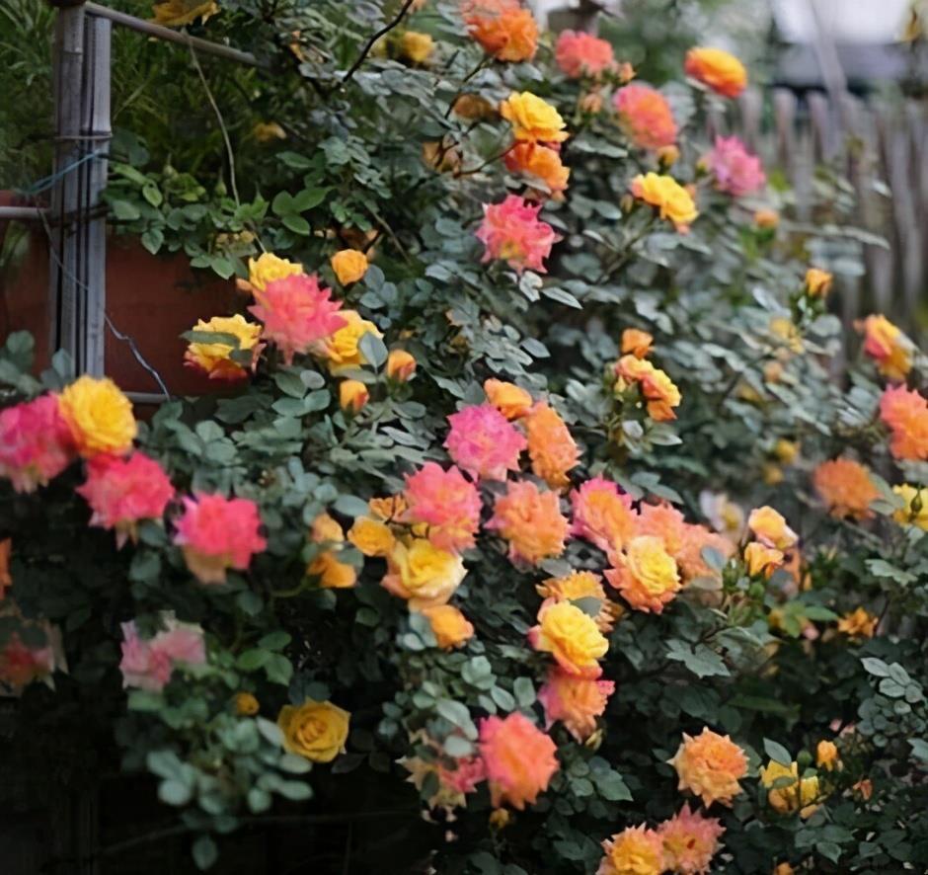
which farther the bicolor rose bloom seen at column 297, row 313 vs the thin branch seen at column 220, row 126 ... the thin branch
camera depth of the yellow rose seen at column 423, row 573 ... 5 feet
the vertical metal pipe seen at column 95, row 191 camera depth ... 5 feet
depth of the spot at pixel column 428, row 593 ... 5 feet
camera range to the spot at pixel column 463, row 12 ... 6 feet
depth reading for the spot at pixel column 197, row 594 ... 5 feet
distance the bicolor rose bloom seen at column 297, row 313 to the thin branch seen at column 220, row 126 ... 1 foot
viewer distance to the spot at pixel column 340, row 678 ... 5 feet
